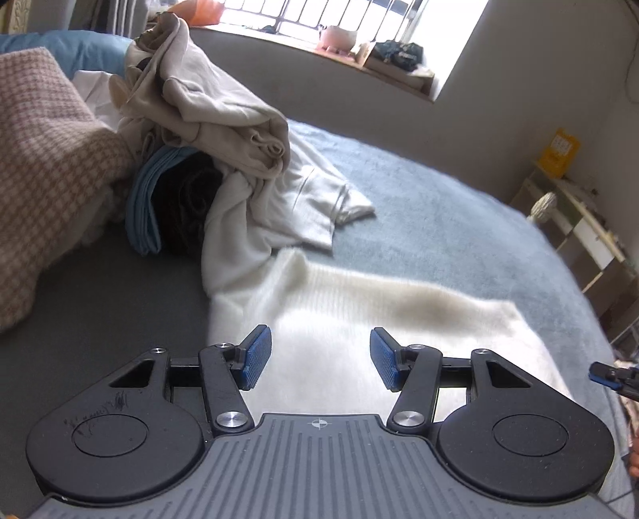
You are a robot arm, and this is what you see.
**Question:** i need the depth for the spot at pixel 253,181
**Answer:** About 35.5 cm.

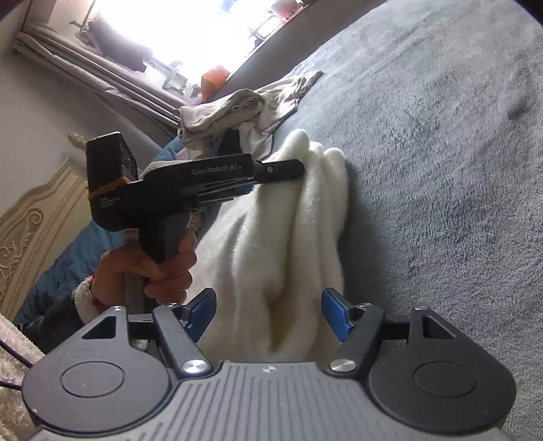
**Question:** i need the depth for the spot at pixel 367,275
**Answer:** About 19.5 cm.

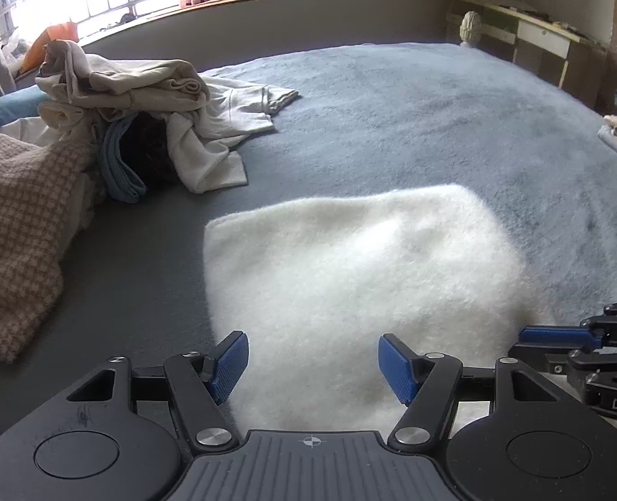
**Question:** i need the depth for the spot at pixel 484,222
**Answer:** About 22.2 cm.

